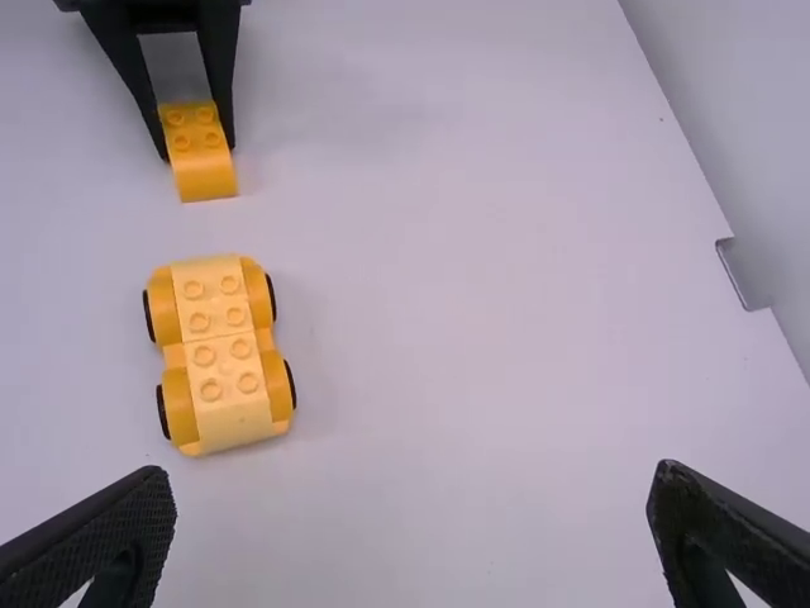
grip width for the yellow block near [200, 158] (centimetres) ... 3.1
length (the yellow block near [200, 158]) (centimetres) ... 5.4
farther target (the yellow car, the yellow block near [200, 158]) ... yellow block
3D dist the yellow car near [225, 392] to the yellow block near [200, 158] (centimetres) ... 13.5
